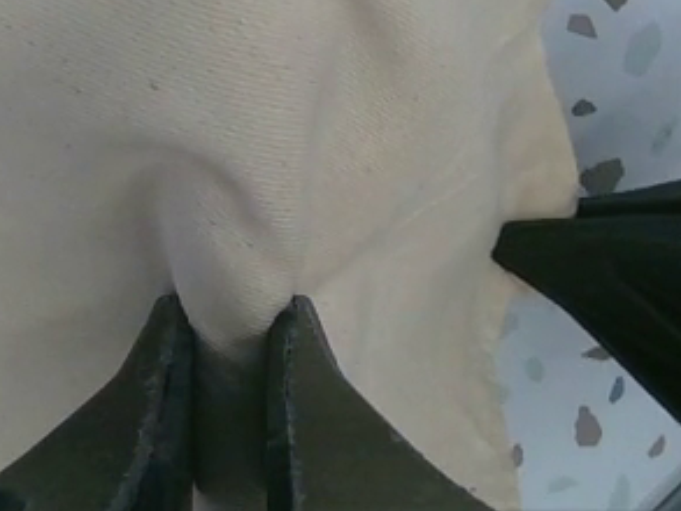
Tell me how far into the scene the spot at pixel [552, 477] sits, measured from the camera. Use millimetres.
364

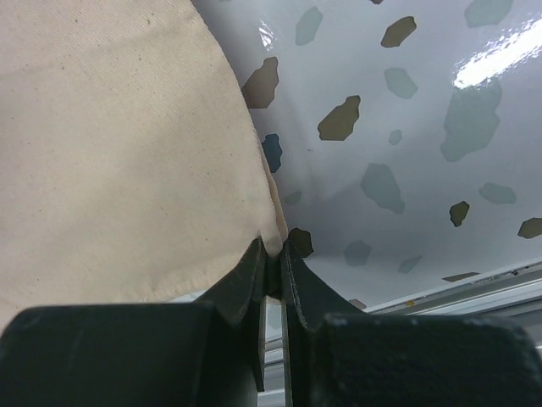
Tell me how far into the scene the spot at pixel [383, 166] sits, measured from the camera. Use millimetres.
119

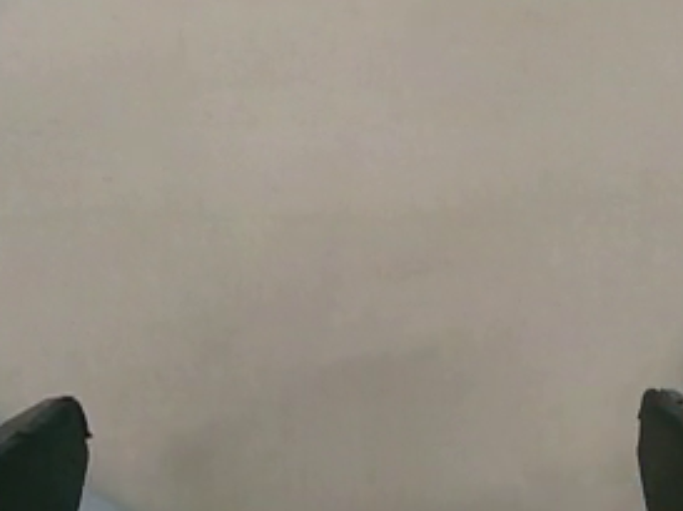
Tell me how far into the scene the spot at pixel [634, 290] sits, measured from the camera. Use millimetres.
207

